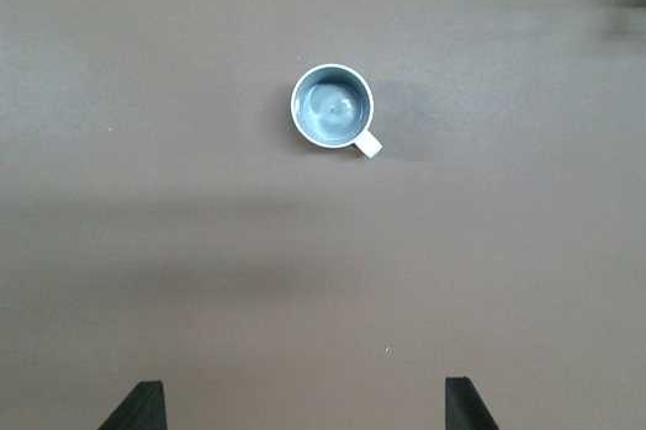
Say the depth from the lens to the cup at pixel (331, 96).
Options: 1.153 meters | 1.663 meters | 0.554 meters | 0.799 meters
0.554 meters
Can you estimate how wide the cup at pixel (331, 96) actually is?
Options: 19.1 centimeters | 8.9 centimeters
8.9 centimeters
